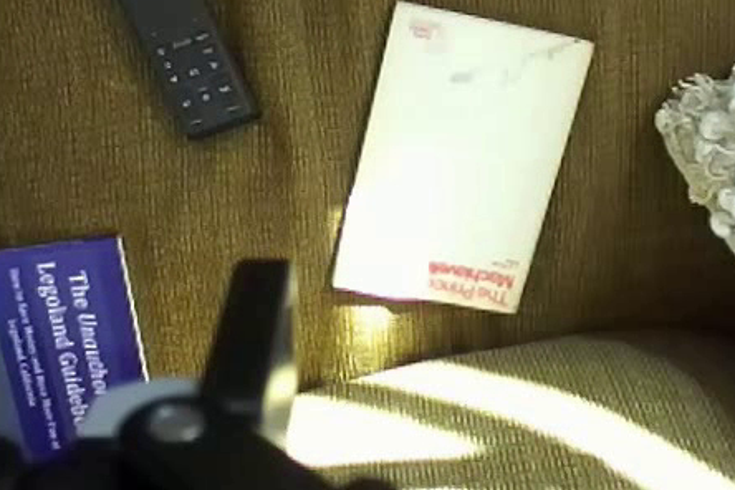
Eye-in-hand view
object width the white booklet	123 mm
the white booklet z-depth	740 mm
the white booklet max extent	186 mm
